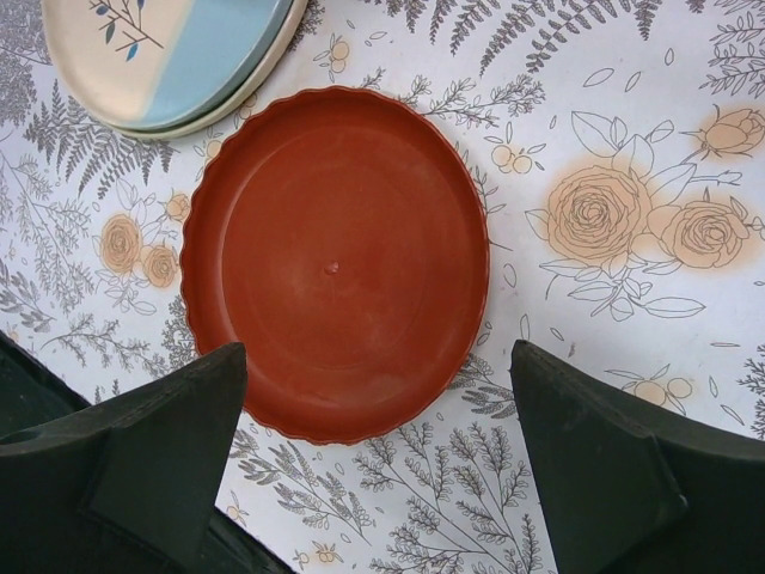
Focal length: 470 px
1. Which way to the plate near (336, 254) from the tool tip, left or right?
left
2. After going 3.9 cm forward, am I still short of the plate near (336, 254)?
Yes
